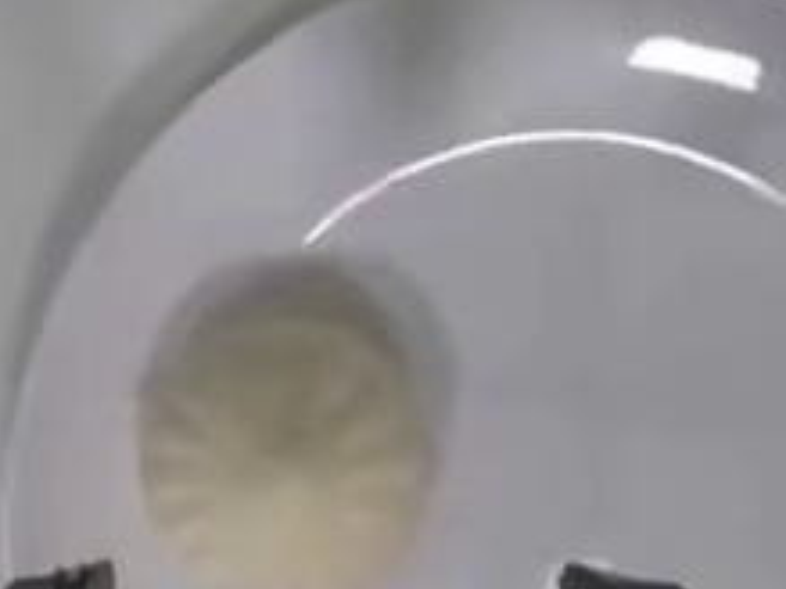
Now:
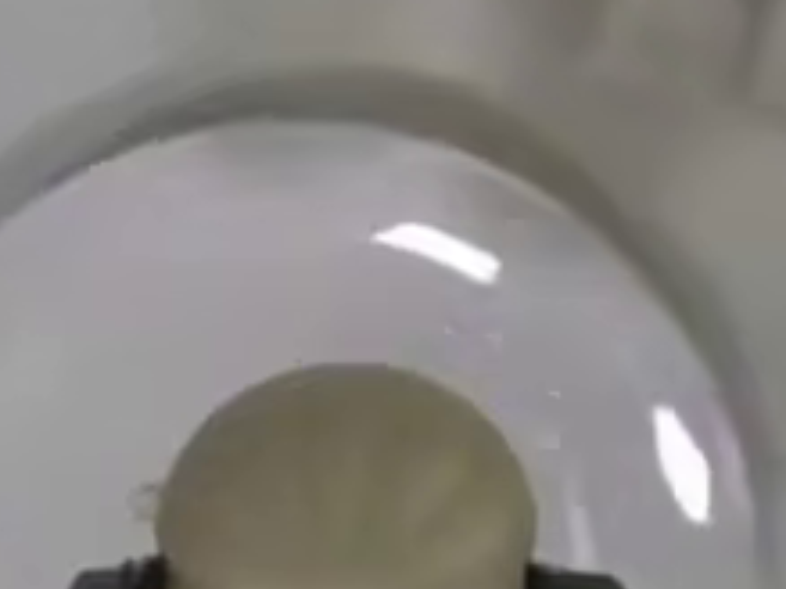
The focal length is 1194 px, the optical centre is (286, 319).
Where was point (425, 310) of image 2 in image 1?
[634, 161]
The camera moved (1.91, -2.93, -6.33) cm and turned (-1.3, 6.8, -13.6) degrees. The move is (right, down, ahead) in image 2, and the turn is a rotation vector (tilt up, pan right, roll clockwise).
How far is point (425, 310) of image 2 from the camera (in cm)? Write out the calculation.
Match in image 1: (634, 161)
Lens distortion: small
Without the rotation = (634, 161) rotated by (1.3, -6.8, 13.6) degrees = (516, 206)
Disparity in y = 206 − 310 = -104 px
Pixels from centre = 206 − 319 = -113 px
Depth = (focal length × move down − pixels from centre × move ahead) ÷ disparity = (1194 × (-2.93) − (-113) × (-6.33)) ÷ (-104) = (-3498.42 − 715.29) ÷ (-104) = -4213.71 ÷ (-104) = 40.5 cm
